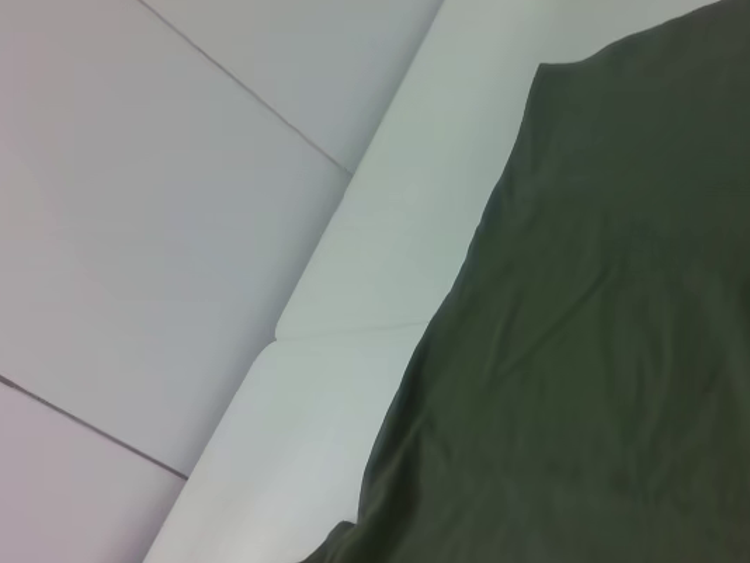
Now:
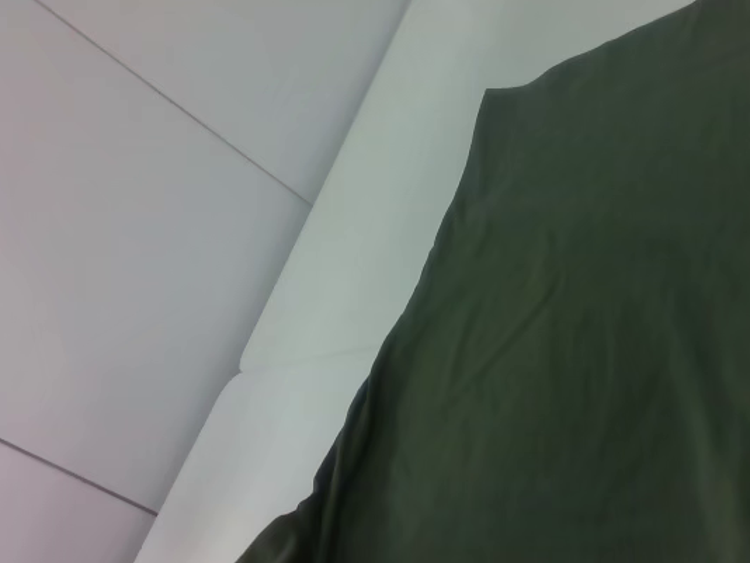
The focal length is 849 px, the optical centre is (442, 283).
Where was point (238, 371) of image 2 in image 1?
[273, 339]
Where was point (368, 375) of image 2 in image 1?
[409, 350]
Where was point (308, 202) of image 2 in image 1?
[349, 173]
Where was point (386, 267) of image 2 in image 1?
[429, 242]
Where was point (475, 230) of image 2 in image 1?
[524, 209]
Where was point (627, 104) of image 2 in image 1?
[691, 85]
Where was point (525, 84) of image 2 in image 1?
[582, 60]
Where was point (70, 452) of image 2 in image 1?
[105, 411]
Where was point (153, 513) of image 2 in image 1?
[183, 476]
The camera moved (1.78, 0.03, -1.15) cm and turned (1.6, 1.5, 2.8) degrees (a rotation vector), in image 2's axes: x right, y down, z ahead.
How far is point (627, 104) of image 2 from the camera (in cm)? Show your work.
Same point in image 1: (691, 85)
Lens distortion: small
With the camera's turn undone = (691, 85) rotated by (-1.6, -1.5, -2.8) degrees = (656, 100)
Shift in x = 656 - 627 = 29 px
Pixels from centre = 656 - 442 = 214 px
Depth = (focal length * move right - pixels from centre * move ahead) / shift = (849 * 1.78 - 214 * (-1.15)) / 29 = (1511.22 - (-246.1)) / 29 = 1757.32 / 29 = 60.6 cm
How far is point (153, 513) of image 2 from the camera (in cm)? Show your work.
Same point in image 1: (183, 476)
Lens distortion: small
With the camera's turn undone = (183, 476) rotated by (-1.6, -1.5, -2.8) degrees = (167, 516)
Shift in x = 167 - 153 = 14 px
Pixels from centre = 167 - 442 = -275 px
Depth = (focal length * move right - pixels from centre * move ahead) / shift = (849 * 1.78 - (-275) * (-1.15)) / 14 = (1511.22 - 316.25) / 14 = 1194.97 / 14 = 85.4 cm
